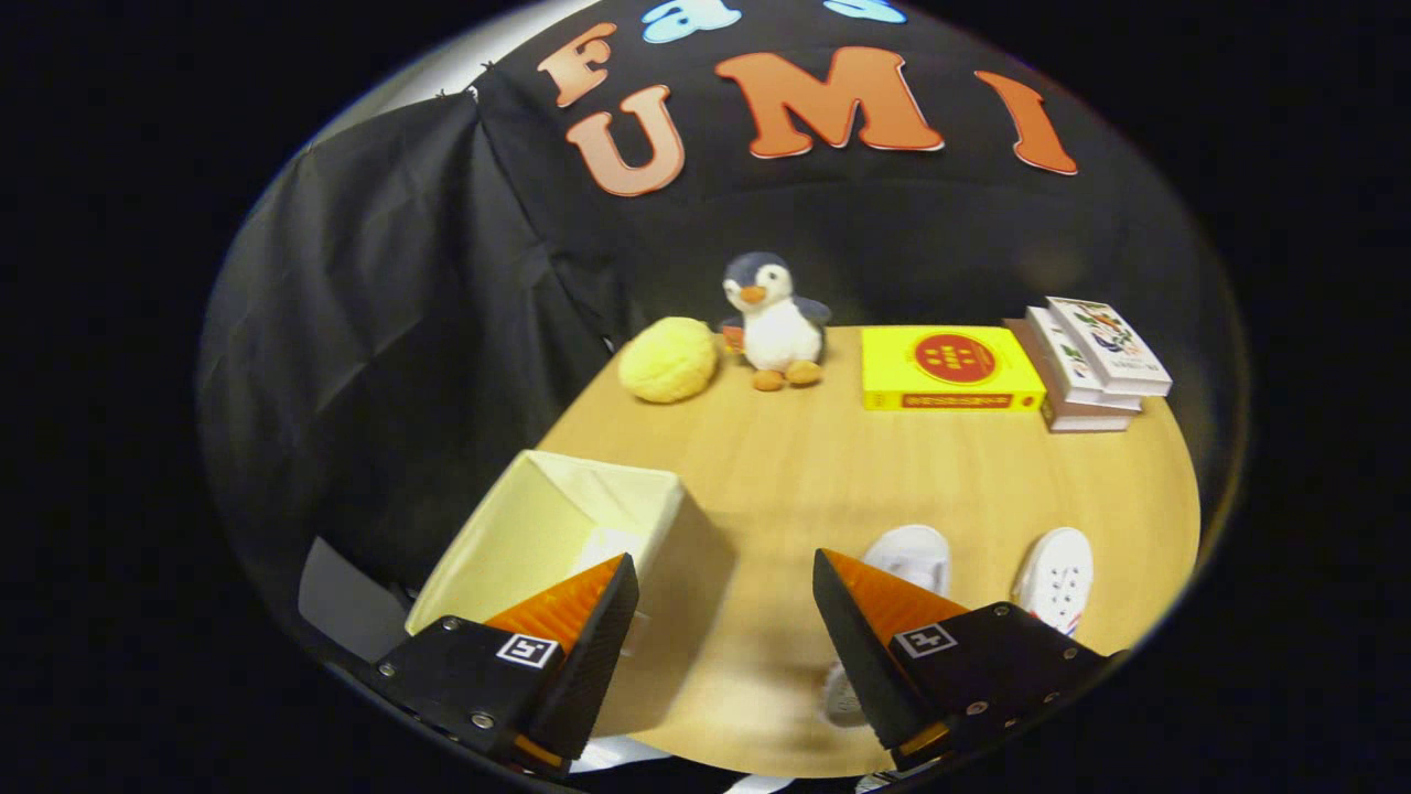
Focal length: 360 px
- Using a depth slice that isolates whichever of the white shoe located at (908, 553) and the penguin plush toy is nearer, would the slice exclude the penguin plush toy?
= yes
- From the viewpoint of someone looking back toward the camera, is the white shoe right of the yellow fluffy ball?
= no
- Which side of the box located at (938, 367) would you tap to send it toward the middle of the picture, right or left?
= right
- Suppose a light puff of air blows the yellow fluffy ball slightly toward the camera's right. Do the yellow fluffy ball and the white shoe end up further apart or closer together?
= closer together
- Cutting the print down the middle and keeping only the left piece, would you still have most of the box located at (938, 367)?
= no
